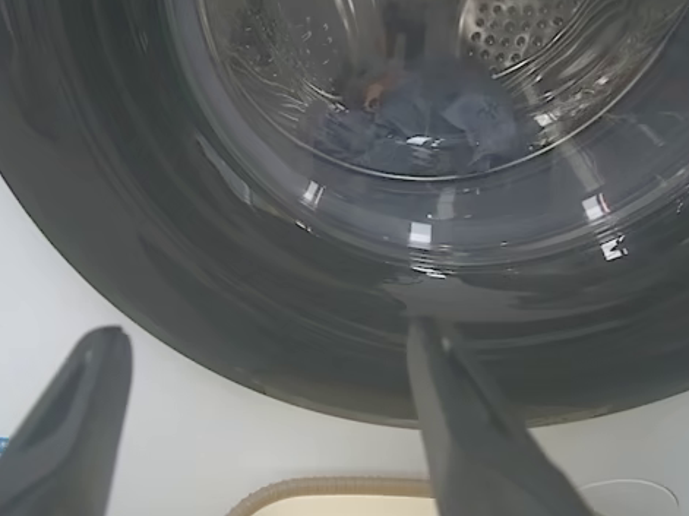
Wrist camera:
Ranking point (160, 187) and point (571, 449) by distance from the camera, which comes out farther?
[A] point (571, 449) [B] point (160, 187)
A

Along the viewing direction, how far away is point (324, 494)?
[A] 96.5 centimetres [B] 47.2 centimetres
B

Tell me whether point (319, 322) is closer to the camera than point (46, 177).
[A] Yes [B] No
B

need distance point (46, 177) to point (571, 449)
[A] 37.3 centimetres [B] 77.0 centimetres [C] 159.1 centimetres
A

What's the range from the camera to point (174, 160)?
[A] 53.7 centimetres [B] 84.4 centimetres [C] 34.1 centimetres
C

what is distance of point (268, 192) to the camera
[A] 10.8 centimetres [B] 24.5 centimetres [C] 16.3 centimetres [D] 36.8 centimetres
D

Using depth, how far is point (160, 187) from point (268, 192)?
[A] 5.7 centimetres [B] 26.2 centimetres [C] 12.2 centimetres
A

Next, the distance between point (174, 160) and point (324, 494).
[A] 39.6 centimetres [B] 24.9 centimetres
B

